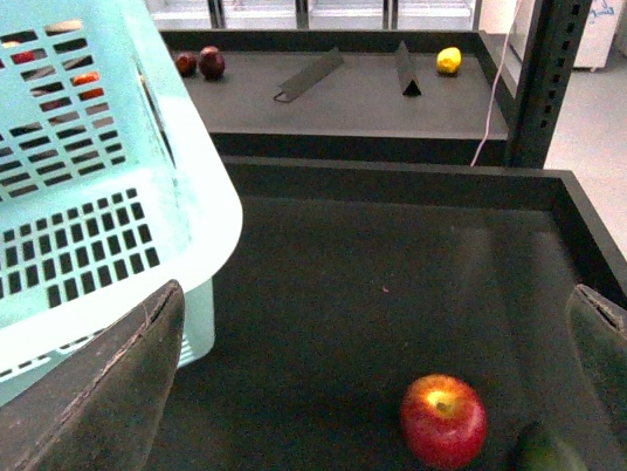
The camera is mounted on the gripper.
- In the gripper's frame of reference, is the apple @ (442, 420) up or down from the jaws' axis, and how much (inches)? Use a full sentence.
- In the tool frame, the vertical correction needed to align with the apple @ (442, 420) is 12.8 inches down.
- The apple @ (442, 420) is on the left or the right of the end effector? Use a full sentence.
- To center on the apple @ (442, 420), the arm must translate right.
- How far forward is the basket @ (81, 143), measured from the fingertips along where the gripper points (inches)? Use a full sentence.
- Along where the gripper points, the separation between its tips and the basket @ (81, 143) is 12.2 inches.
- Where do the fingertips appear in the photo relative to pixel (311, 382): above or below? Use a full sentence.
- The fingertips appear above pixel (311, 382) in the photo.
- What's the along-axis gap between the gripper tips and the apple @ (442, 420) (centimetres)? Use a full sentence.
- Ignoring sideways offset, the apple @ (442, 420) is ahead of the fingertips along the tool axis by 19.1 centimetres.
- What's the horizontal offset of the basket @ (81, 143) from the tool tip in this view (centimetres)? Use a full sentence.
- The left-right offset of the basket @ (81, 143) with respect to the end effector is 24.1 centimetres to the left.
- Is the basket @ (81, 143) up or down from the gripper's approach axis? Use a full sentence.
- In the gripper's frame, the vertical direction toward the basket @ (81, 143) is down.
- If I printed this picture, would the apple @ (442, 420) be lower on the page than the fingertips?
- Yes.
